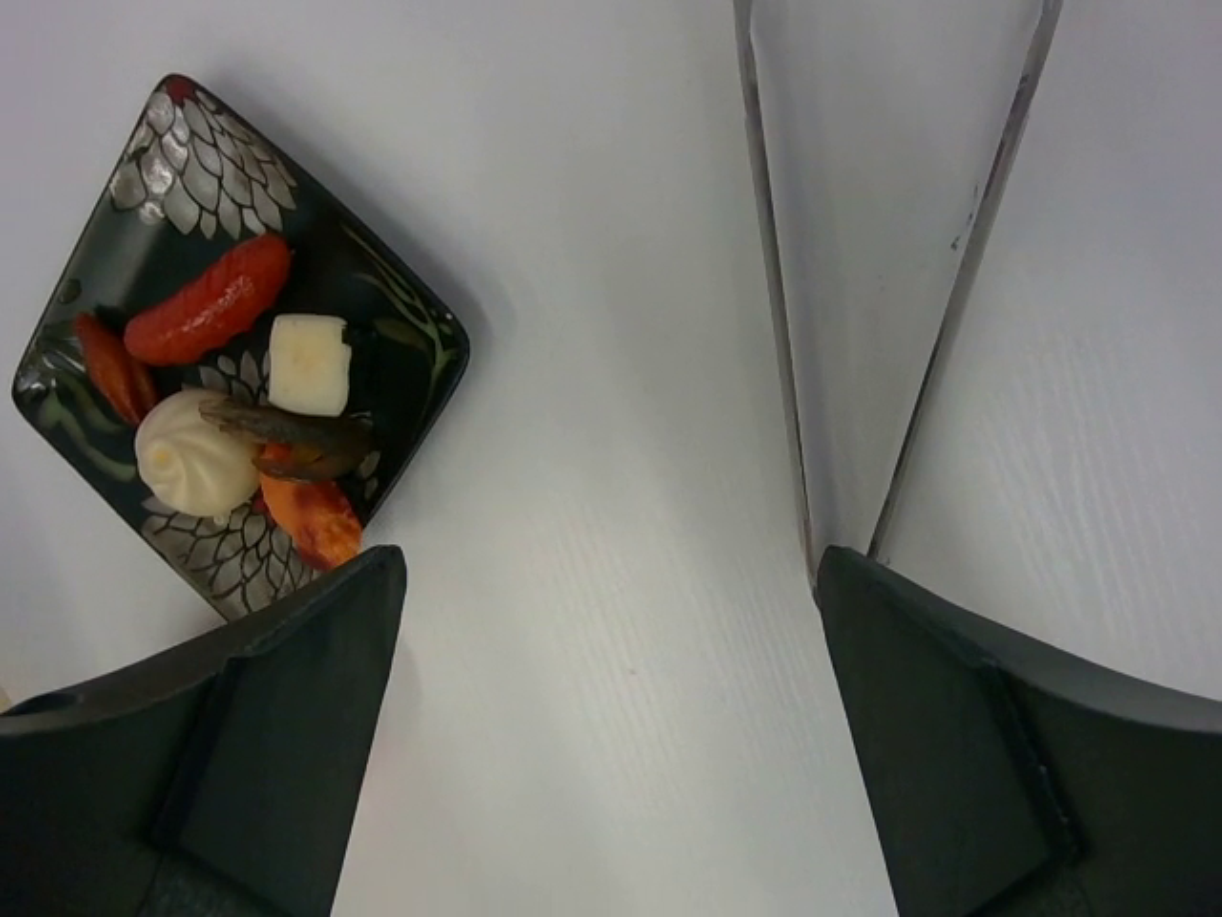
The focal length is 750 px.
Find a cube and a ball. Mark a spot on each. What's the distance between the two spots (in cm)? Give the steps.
Cube: at (308, 363), depth ≈ 31.3 cm
Ball: at (191, 455), depth ≈ 32.5 cm
Difference across the image ≈ 6.8 cm
Depth difference = 32.5 − 31.3 = 1.2 cm
Straight-line distance = √(difference across the image² + depth difference²) = √(6.8² + 1.2²) = 6.9 cm
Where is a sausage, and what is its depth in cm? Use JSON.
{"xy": [210, 300], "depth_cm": 31.7}
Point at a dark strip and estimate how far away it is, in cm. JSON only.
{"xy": [287, 432], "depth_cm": 32.0}
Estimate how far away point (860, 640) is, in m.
0.127
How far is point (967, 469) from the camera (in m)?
0.280
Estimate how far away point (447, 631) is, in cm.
35.2
